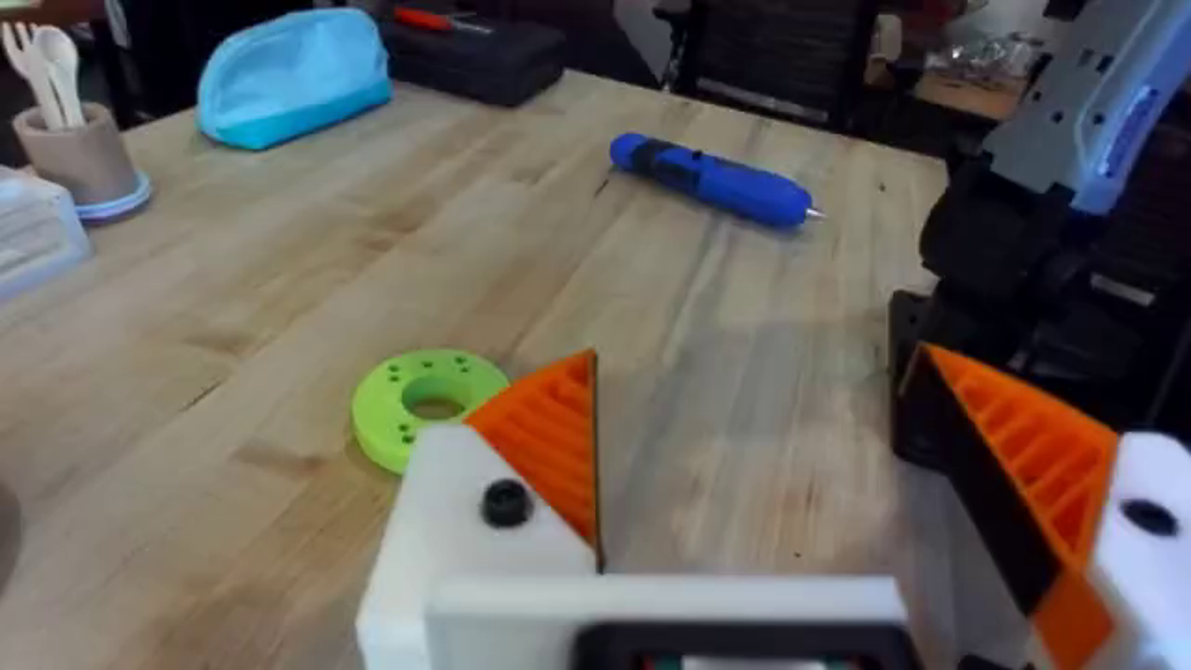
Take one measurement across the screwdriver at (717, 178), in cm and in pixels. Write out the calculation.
True span ~ 4.1 cm
Edges: (709, 201), (725, 160)
Span in pixels = sqrt((725 - 709)**2 + (201 - 160)**2) = 44 px
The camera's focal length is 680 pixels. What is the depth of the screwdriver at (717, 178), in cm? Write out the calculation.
Distance = focal length * true span / span in pixels = 680 * 4.1 / 44 = 63.4 cm
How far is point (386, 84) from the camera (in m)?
0.749
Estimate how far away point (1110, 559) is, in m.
0.124
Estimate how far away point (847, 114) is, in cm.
163.0
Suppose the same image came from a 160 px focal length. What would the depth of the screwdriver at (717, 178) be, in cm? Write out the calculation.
Distance = focal length * true span / span in pixels = 160 * 4.1 / 44 = 14.9 cm
